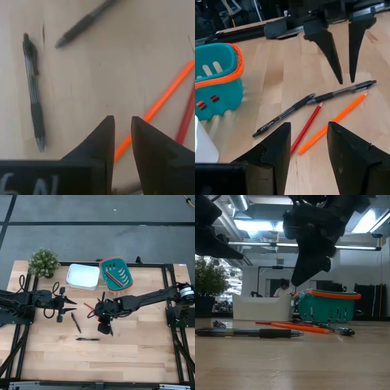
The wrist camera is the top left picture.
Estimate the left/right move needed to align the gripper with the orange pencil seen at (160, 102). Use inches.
1.7 right

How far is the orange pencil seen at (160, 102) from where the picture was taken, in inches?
7.0

